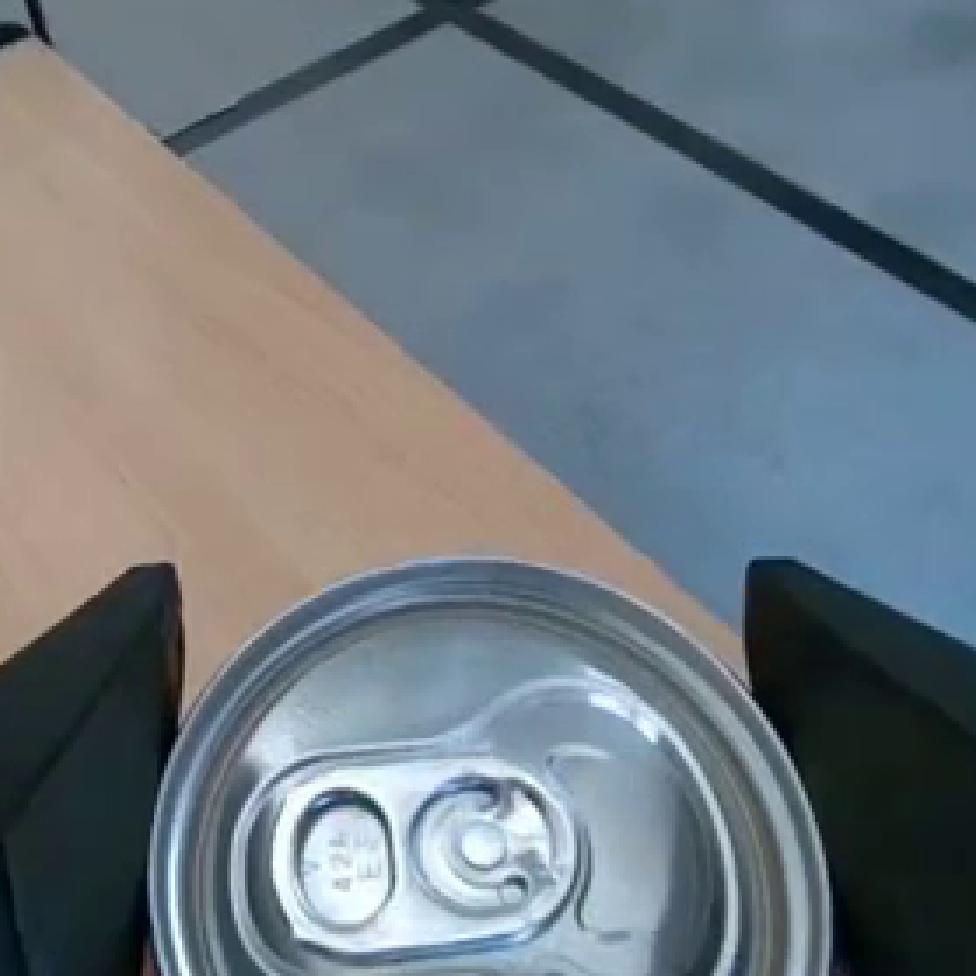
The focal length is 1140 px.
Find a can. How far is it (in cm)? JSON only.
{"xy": [484, 858], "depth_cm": 8.4}
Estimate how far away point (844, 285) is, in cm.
154.9
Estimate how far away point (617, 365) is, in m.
1.487
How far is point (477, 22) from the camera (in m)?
2.055
